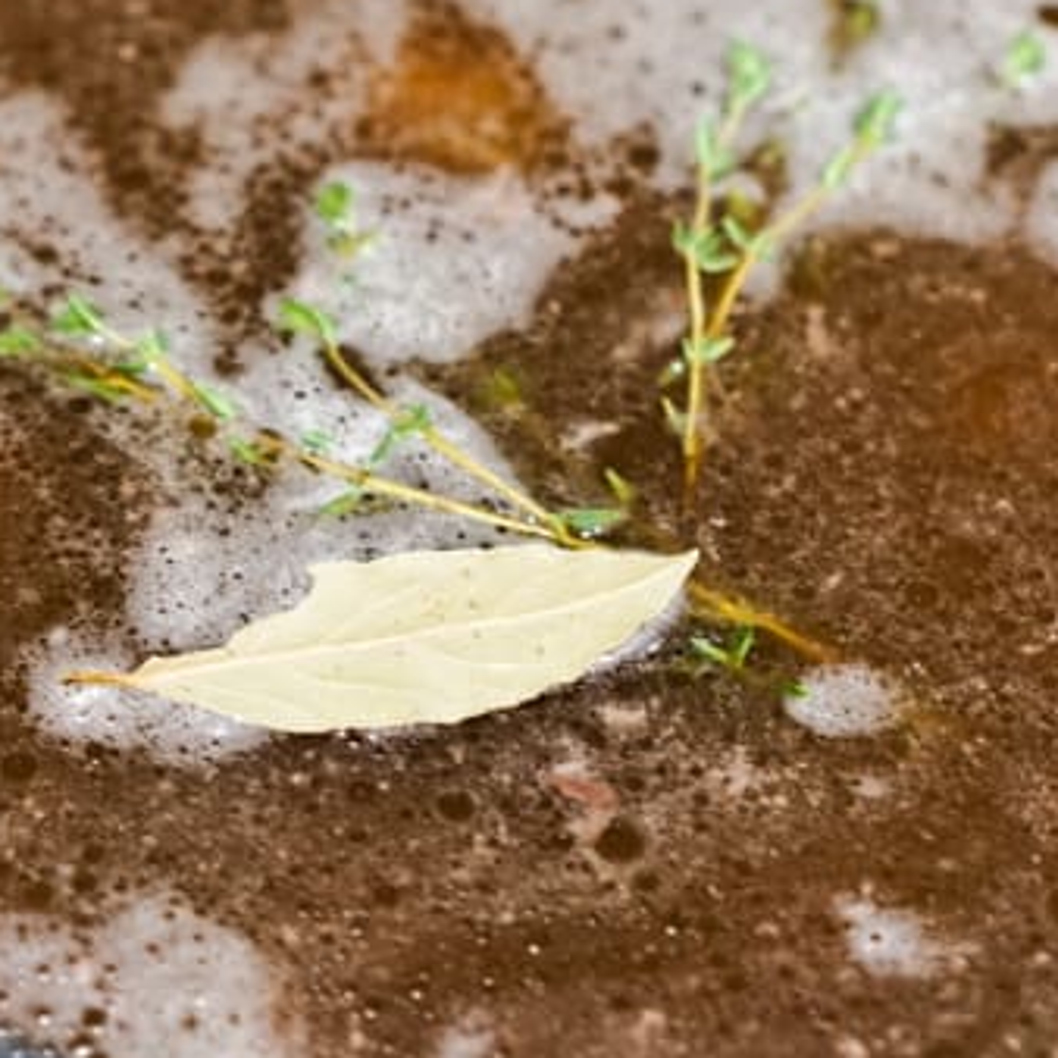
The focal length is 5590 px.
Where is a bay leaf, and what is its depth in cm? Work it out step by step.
Location: (421, 640)
Endpoints: (70, 677), (690, 571)
Size in the image = sqrt((690 - 70)**2 + (677 - 571)**2) = 629 px
Real size ~ 6.5 cm
Depth = focal length * real size / size in the image = 5590 * 6.5 / 629 = 57.8 cm
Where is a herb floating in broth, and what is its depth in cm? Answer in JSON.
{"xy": [408, 599], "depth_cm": 58.1}
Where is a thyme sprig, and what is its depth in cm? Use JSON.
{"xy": [248, 439], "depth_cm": 61.4}
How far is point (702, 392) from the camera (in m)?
0.62
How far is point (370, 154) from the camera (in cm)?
65.8
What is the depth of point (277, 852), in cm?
57.4
